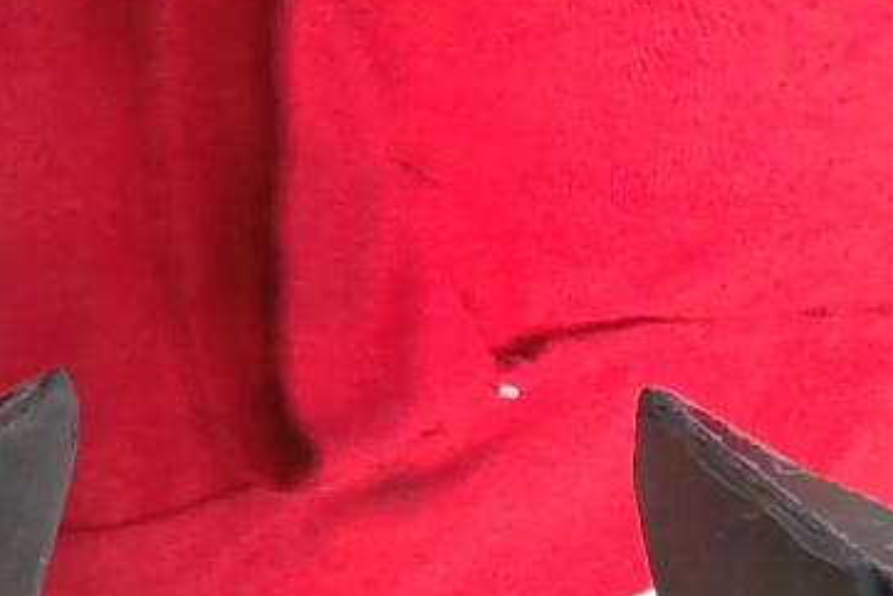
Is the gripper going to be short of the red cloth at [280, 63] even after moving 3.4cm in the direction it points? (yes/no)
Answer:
Yes.
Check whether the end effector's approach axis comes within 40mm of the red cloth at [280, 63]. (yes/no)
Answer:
Yes.
